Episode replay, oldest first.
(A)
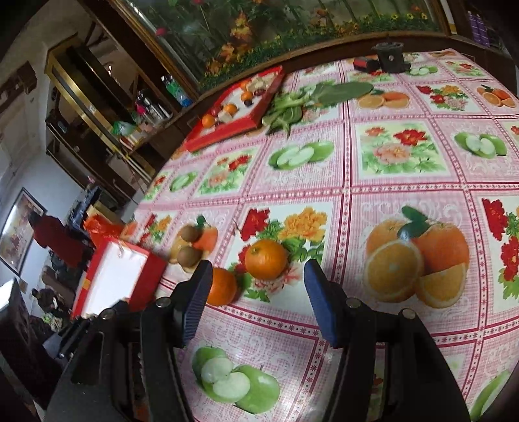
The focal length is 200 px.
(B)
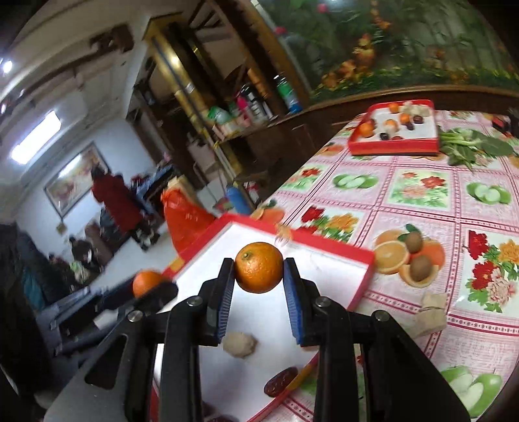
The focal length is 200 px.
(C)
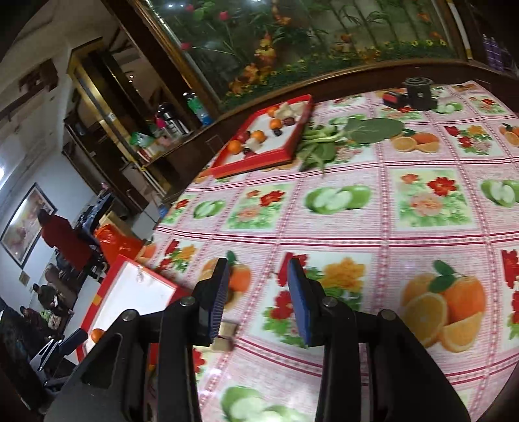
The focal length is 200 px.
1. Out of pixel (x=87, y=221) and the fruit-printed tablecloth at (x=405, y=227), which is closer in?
The fruit-printed tablecloth at (x=405, y=227)
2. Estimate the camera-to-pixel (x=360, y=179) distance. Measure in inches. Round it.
9 inches
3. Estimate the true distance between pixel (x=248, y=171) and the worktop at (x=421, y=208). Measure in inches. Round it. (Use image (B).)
59 inches
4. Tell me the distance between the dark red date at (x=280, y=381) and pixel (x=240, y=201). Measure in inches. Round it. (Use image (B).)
73 inches
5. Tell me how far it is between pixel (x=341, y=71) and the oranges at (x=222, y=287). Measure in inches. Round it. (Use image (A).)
19 inches
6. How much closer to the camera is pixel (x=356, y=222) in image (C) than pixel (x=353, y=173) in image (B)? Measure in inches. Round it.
5 inches
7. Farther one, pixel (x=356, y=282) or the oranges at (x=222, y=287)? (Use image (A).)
The oranges at (x=222, y=287)
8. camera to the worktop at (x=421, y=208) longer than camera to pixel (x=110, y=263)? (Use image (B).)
No
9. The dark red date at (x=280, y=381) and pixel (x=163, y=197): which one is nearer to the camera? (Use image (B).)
The dark red date at (x=280, y=381)
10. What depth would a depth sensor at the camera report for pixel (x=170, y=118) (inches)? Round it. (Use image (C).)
62 inches
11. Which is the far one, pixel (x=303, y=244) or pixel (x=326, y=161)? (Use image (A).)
Pixel (x=326, y=161)
